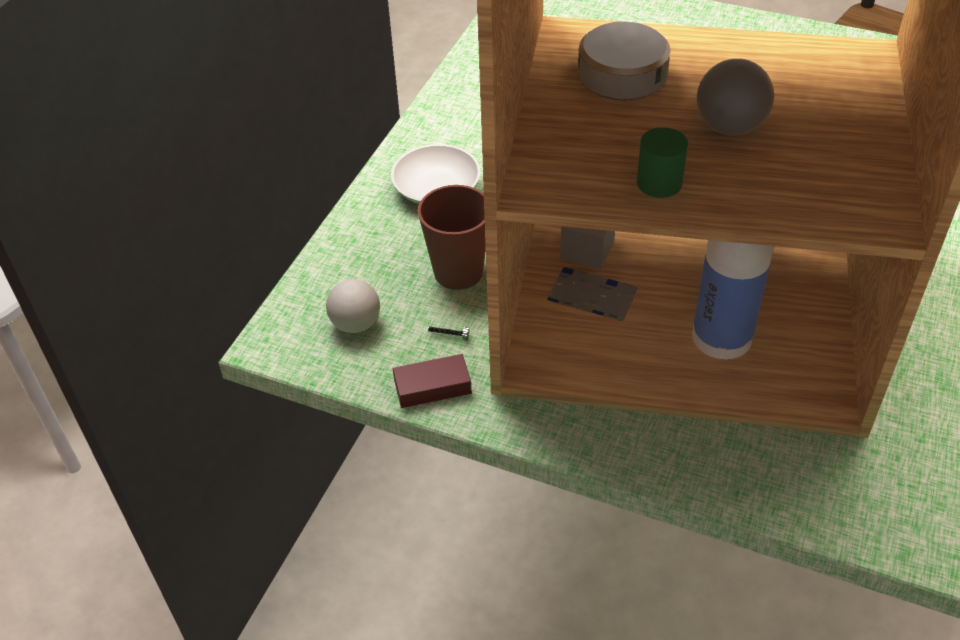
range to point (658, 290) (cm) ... 119
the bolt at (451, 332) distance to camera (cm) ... 116
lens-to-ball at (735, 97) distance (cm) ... 94
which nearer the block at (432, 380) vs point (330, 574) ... block at (432, 380)
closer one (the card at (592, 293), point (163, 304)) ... card at (592, 293)
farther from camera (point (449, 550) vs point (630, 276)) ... point (449, 550)
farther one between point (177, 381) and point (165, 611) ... point (165, 611)
